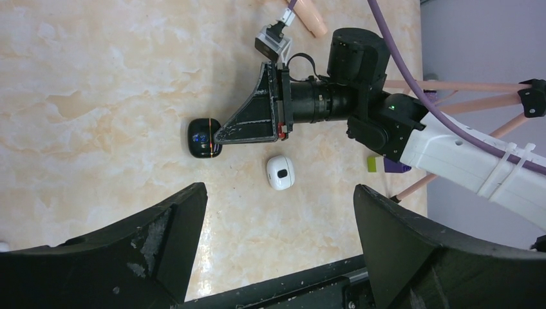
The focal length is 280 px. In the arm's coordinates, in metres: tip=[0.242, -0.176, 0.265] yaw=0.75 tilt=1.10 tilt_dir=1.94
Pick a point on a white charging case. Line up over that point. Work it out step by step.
White charging case: at (281, 175)
Spot straight below the gripper: (158, 186)
Error right in the image ≈ 0.176 m
Error up in the image ≈ 0.017 m
Image right, in the arm's axes = (cos(yaw), sin(yaw)) = (cos(0.75), sin(0.75)) = (0.732, 0.682)
Image up, in the arm's axes = (-sin(yaw), cos(yaw)) = (-0.682, 0.732)
Move = error right · image right + error up · image up = 0.176 · (0.732, 0.682) + 0.017 · (-0.682, 0.732) = (0.117, 0.132) m
New position = tip + move = (0.242, -0.176) + (0.117, 0.132) = (0.359, -0.044) m
Length of the move = √(0.117² + 0.132²) = 0.176 m
Lined up to begin with (within 0.02 m)? 0.176 ≥ 0.02, so no
